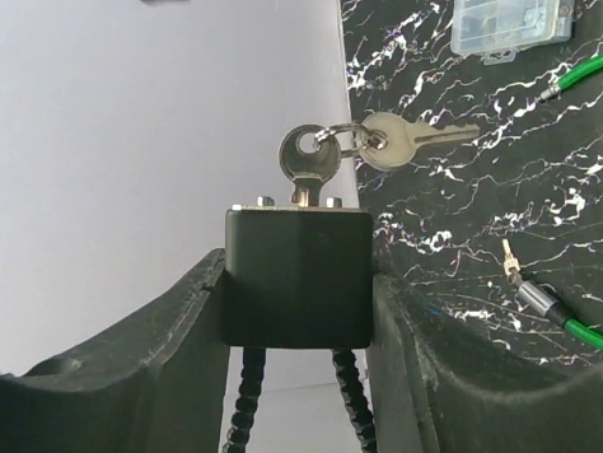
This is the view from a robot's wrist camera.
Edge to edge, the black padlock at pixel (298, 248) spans 0.032 metres.
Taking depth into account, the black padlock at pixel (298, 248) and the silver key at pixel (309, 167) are 0.019 metres apart.
